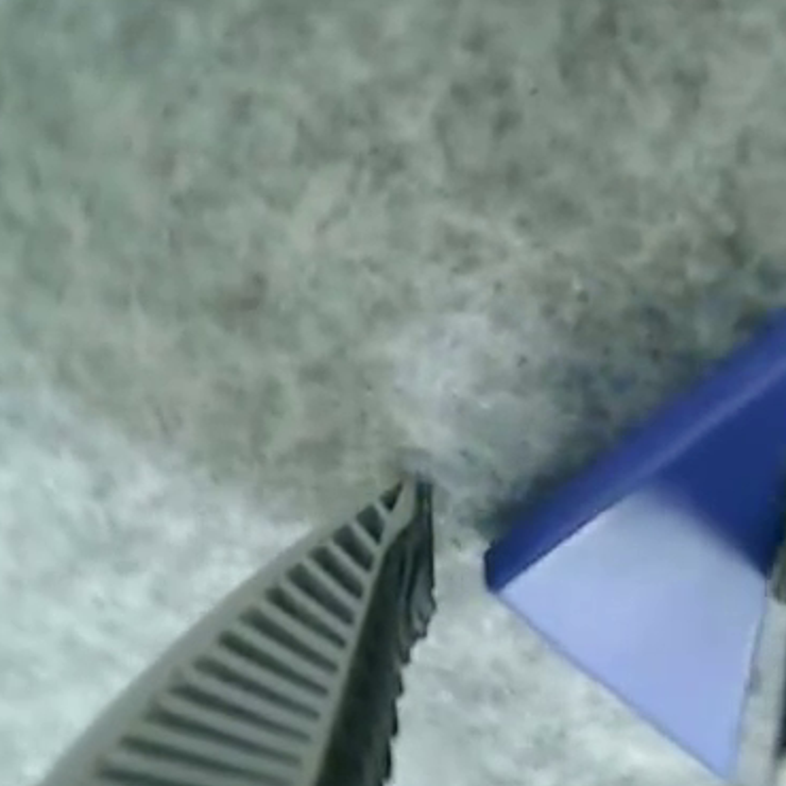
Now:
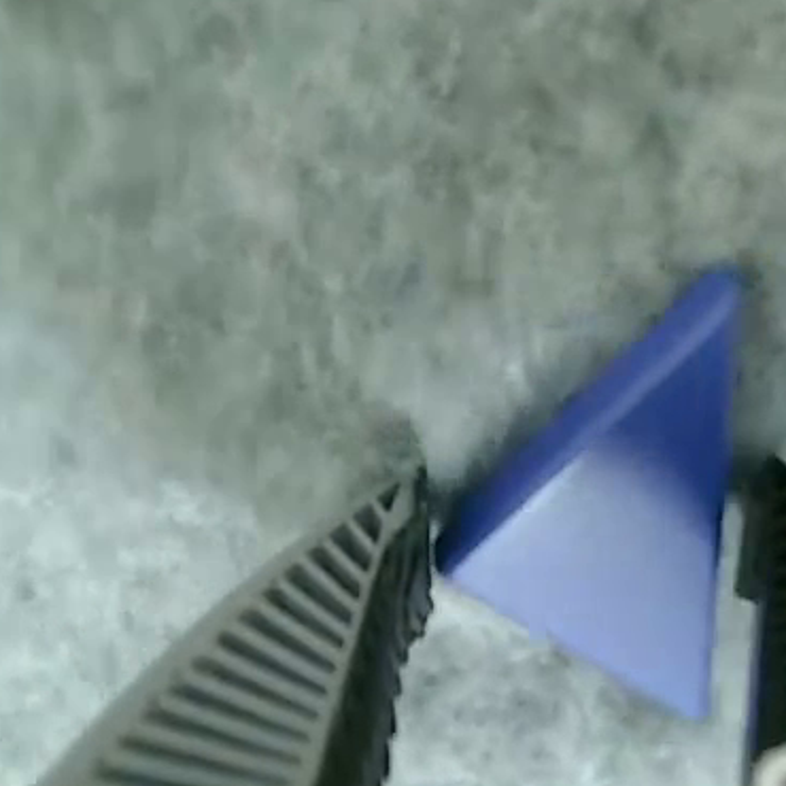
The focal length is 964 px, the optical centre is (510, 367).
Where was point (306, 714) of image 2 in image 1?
on the gripper
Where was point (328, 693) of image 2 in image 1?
on the gripper
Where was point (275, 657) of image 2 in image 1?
on the gripper
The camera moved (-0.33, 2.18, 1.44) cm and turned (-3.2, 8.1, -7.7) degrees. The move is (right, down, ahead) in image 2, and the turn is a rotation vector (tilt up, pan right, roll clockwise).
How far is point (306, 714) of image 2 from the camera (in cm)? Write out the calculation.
In image 1: it moves with the camera, so can't triangulate
Estimated depth: about 8.7 cm
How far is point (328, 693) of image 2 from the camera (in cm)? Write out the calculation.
In image 1: it moves with the camera, so can't triangulate
Estimated depth: about 8.9 cm
